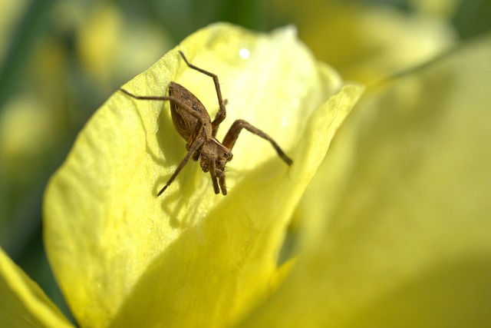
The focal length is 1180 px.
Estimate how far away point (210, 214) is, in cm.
14.0
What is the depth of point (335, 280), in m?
0.154
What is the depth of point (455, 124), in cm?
15.8
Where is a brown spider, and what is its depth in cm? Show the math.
Location: (204, 130)
Edges: (169, 85), (287, 164)
Span in the image = sqrt((287 - 169)^2 + (164 - 85)^2) = 142 px
True span ≈ 1.8 cm
Distance = focal length * true span / span in the image = 1180 * 1.8 / 142 = 15.0 cm
